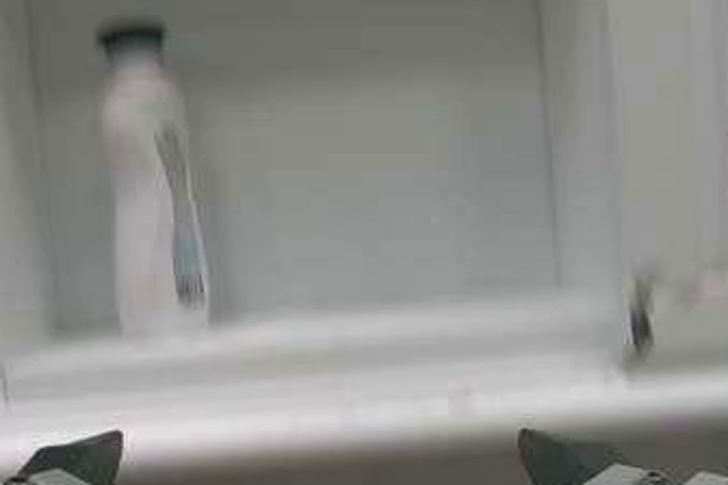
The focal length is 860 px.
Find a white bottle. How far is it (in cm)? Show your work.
Location: (161, 260)
Endpoints: (113, 180), (188, 174)
Apparent span = √((188 - 113)² + (180 - 174)²) = 75 px
Actual span ≈ 3.2 cm
Depth = focal length × actual span / apparent span = 860 × 3.2 / 75 = 36.7 cm
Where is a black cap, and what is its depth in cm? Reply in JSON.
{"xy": [124, 33], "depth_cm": 36.6}
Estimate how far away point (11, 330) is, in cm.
35.5
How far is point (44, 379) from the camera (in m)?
0.336
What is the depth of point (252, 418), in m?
0.312
